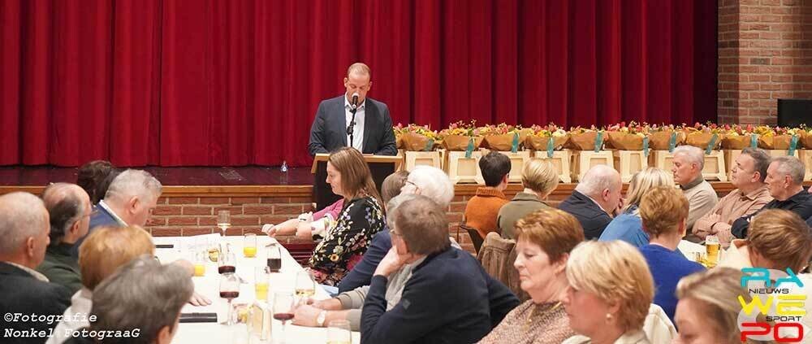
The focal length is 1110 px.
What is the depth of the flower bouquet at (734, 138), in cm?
1003.1
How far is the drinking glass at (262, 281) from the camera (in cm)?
450.8
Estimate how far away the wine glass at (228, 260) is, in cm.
509.4
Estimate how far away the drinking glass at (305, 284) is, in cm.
449.2
